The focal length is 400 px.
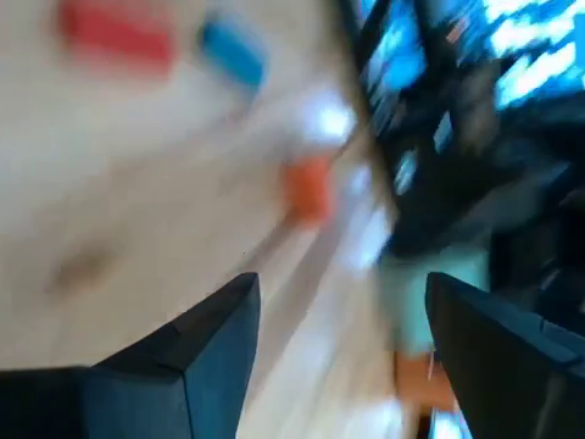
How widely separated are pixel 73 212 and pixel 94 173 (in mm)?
24

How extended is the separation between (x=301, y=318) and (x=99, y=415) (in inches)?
12.66

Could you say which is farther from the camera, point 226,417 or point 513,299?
point 513,299

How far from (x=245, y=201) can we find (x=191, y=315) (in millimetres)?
233

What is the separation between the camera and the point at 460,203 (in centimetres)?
16.3

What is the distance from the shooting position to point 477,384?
7.9 centimetres

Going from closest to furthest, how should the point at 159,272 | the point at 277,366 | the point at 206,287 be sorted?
1. the point at 159,272
2. the point at 206,287
3. the point at 277,366

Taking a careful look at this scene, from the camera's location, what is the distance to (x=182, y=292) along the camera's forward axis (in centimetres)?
24.7

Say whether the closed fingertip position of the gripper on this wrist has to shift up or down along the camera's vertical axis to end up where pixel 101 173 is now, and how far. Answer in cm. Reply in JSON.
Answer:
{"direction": "up", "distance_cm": 4.3}

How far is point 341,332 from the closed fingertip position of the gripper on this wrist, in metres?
0.324

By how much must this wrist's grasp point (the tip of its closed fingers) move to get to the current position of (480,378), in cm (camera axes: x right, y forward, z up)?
(2.2, -3.1, -1.3)

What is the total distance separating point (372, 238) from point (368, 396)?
19.2 centimetres

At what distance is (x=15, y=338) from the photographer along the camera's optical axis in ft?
0.559

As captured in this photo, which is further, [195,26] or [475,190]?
[195,26]

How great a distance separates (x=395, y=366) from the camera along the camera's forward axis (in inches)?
20.59

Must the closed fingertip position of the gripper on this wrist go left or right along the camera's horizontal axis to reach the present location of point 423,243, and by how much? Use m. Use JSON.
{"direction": "right", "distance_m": 0.033}

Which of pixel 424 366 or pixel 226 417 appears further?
pixel 424 366

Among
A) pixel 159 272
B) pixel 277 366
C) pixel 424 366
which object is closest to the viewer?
pixel 159 272

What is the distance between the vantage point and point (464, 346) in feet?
0.273

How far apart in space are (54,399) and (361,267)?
18.03 inches

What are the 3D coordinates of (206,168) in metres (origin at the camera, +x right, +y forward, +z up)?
(-0.059, 0.279, 0.035)

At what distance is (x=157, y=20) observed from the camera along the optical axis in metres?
0.258

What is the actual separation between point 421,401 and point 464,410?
48.4cm

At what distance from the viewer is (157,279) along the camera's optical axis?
0.233m

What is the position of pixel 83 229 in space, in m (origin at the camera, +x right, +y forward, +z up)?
(-0.103, 0.200, -0.005)

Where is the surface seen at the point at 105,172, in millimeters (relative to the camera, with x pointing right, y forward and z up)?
(-99, 215, 25)

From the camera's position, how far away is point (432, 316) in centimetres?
10.1
